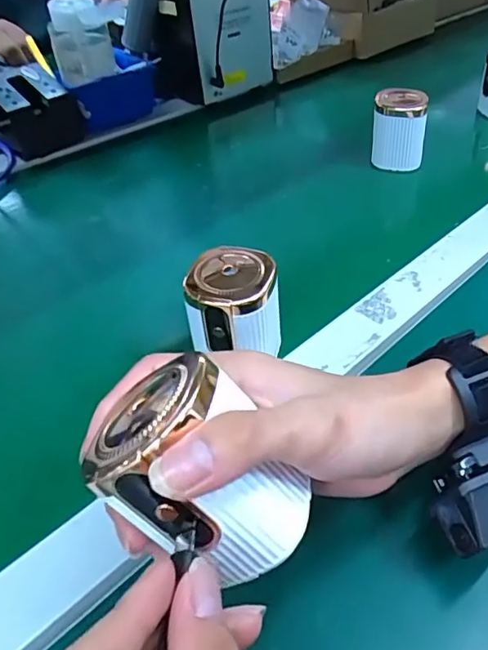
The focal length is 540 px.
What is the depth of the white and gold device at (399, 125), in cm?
57.0
